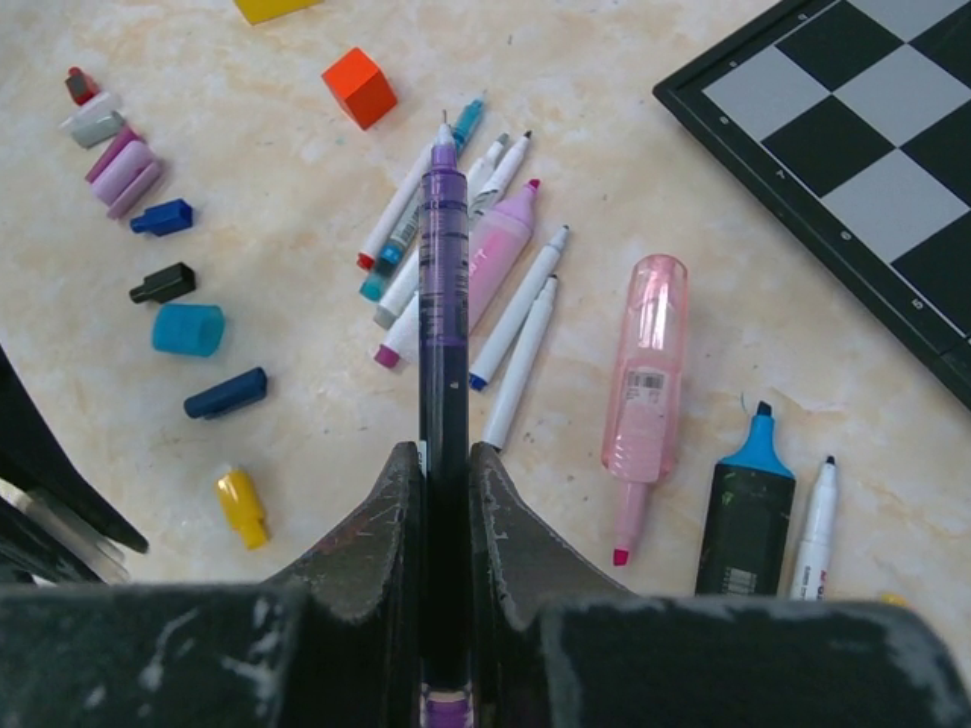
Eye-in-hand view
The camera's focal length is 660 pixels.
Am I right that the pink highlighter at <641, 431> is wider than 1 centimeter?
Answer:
Yes.
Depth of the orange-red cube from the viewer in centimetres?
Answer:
33.2
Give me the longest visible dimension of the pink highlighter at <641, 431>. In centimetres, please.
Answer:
11.1
